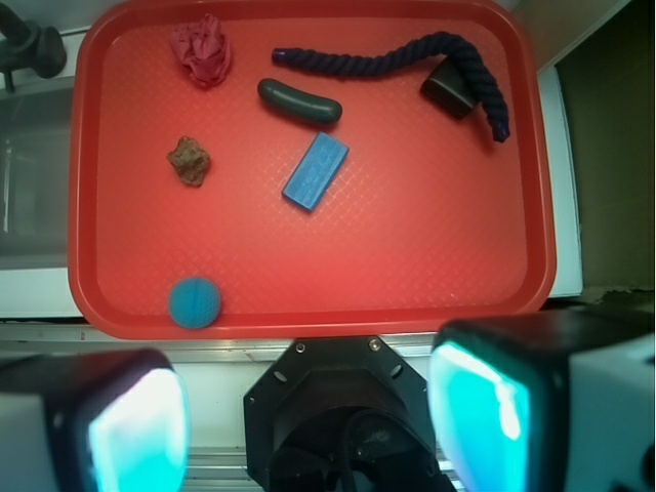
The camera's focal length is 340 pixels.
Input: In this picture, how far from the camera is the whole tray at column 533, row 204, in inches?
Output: Roughly 11.3 inches
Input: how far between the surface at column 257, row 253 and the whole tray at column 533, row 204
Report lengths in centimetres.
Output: Roughly 24.4 centimetres
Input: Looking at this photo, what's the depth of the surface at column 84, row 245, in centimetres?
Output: Roughly 27.2 centimetres
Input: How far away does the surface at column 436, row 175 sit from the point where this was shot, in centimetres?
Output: Roughly 29.5 centimetres
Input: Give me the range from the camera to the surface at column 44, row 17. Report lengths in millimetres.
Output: Roughly 278 millimetres
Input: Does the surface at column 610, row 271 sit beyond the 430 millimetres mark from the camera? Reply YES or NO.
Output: NO
